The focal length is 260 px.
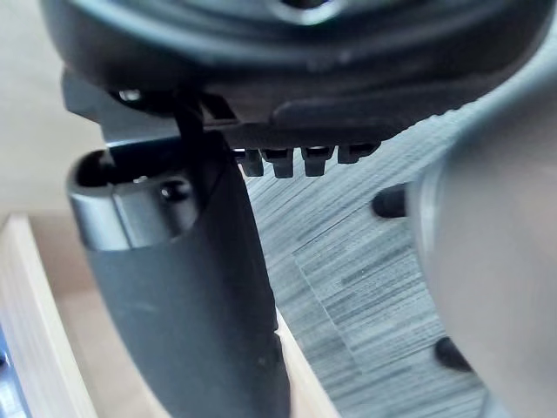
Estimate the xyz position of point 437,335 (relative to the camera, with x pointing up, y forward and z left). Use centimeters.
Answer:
(-25.8, 54.7, -31.8)

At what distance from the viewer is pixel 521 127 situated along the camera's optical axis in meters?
0.11

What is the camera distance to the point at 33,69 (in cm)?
24.1

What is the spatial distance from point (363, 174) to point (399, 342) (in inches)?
15.06

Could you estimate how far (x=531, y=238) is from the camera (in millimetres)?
104

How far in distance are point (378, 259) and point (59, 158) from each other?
590 millimetres

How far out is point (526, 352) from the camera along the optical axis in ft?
0.34

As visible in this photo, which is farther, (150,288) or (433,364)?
(433,364)

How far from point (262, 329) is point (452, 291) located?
0.11 m

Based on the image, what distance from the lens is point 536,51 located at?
0.05 m

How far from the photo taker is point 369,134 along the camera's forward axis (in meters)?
0.08

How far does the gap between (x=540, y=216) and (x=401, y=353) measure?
585 millimetres

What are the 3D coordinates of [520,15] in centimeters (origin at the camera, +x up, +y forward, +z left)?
(3.0, 3.9, -3.6)

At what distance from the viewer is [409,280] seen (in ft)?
1.87

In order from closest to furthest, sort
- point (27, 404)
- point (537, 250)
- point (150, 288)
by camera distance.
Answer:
point (150, 288) → point (537, 250) → point (27, 404)

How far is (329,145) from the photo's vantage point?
0.09m

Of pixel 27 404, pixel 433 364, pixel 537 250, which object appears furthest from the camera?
pixel 433 364

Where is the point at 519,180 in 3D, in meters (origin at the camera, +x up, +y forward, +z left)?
(0.013, 0.107, -0.097)

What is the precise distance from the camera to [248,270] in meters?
0.06

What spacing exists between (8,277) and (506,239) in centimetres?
51.3

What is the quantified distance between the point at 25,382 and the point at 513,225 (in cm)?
51.8

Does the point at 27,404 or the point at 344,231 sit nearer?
the point at 27,404

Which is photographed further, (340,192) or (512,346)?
(340,192)
